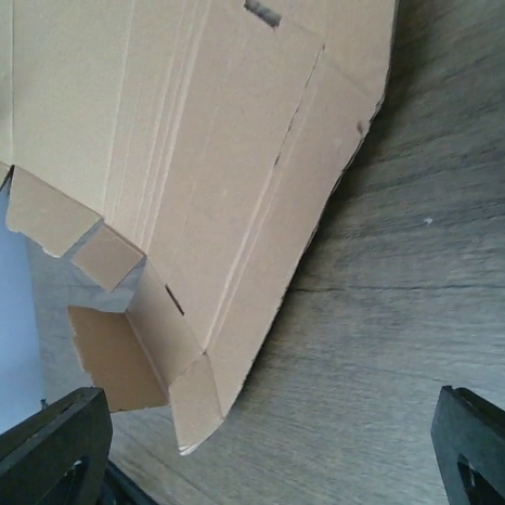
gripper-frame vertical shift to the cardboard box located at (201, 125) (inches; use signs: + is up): +1.6
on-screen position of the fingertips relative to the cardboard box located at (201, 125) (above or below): below
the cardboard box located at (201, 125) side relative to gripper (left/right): left
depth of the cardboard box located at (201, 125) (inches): 9.3
